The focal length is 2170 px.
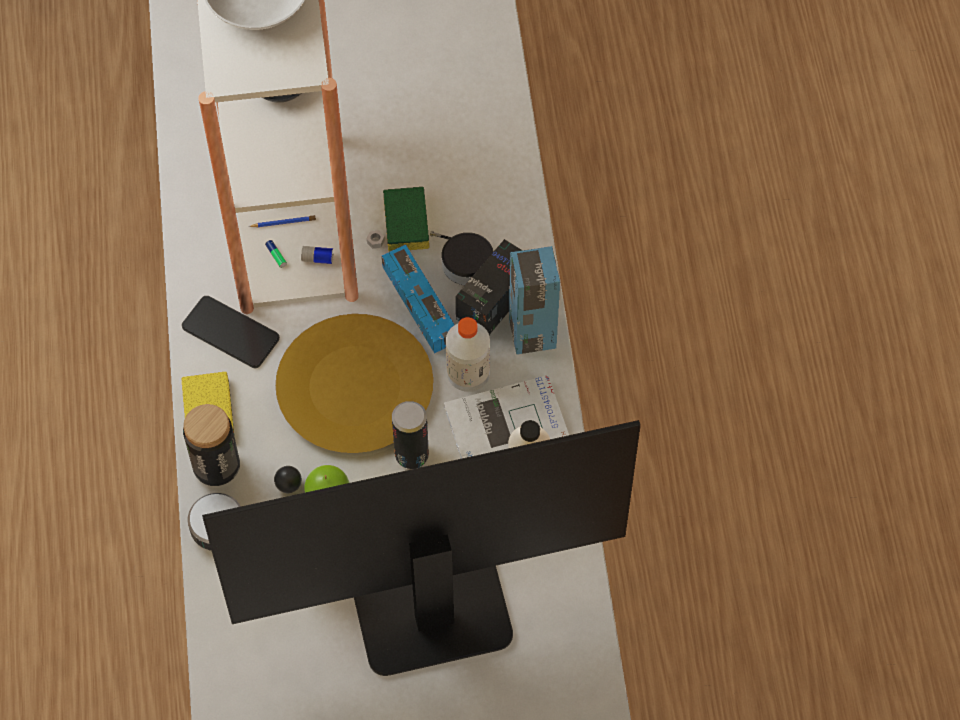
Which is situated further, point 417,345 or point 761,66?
point 761,66

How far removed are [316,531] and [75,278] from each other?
155.3cm

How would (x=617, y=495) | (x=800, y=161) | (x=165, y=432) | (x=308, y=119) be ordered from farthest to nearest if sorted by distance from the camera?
(x=800, y=161) > (x=165, y=432) > (x=308, y=119) > (x=617, y=495)

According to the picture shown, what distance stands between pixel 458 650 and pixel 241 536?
1.621ft

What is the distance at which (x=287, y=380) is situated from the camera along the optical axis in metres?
3.437

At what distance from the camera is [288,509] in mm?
2831

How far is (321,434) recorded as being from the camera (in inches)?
133.54

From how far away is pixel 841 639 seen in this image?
3.927m

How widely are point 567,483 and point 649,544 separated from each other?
108.2 cm

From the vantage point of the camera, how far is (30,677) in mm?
3897

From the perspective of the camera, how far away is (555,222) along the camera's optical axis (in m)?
4.356

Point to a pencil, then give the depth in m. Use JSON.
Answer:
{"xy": [284, 221], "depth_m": 3.569}

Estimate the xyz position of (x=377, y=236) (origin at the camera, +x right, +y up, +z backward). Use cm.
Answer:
(-16.9, 20.3, -357.6)

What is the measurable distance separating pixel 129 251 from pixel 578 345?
915 mm

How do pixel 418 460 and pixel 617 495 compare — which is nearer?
pixel 617 495

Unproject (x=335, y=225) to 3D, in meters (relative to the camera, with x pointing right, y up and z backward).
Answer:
(-0.238, 0.221, -3.575)

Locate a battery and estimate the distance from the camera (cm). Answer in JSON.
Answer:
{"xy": [276, 253], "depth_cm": 353.2}

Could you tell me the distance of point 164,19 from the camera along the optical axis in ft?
12.454

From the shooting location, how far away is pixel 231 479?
3.359 metres
